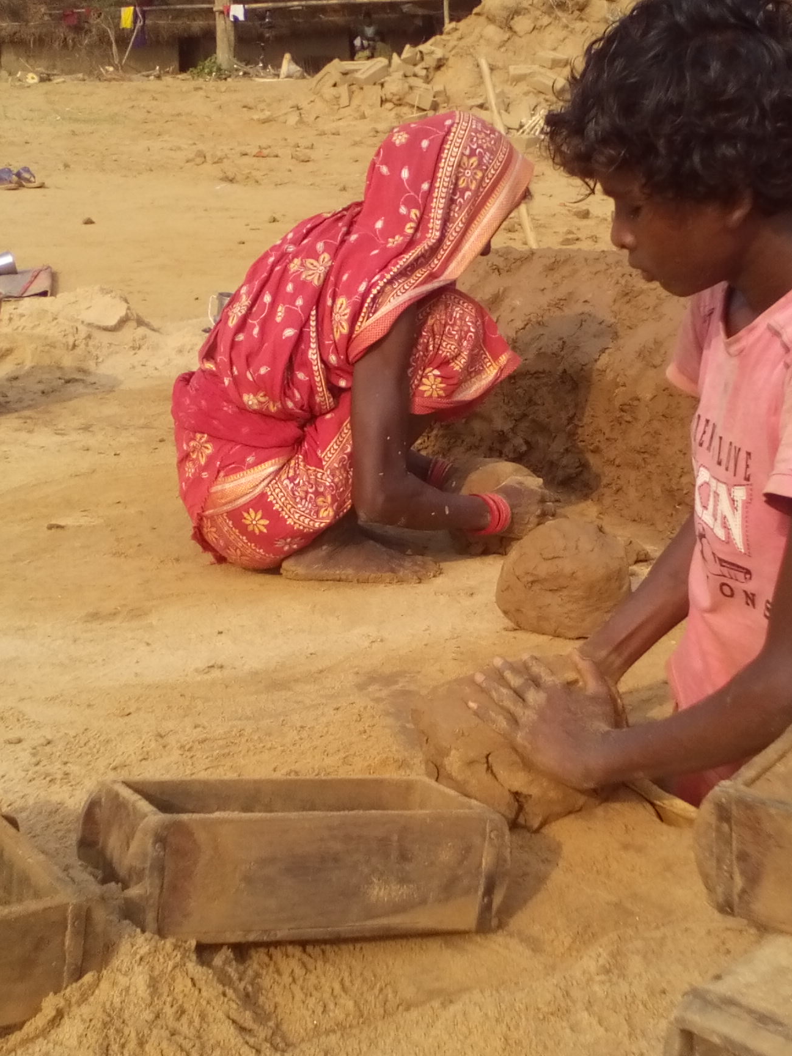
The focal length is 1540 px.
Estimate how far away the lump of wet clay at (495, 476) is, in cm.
489.5
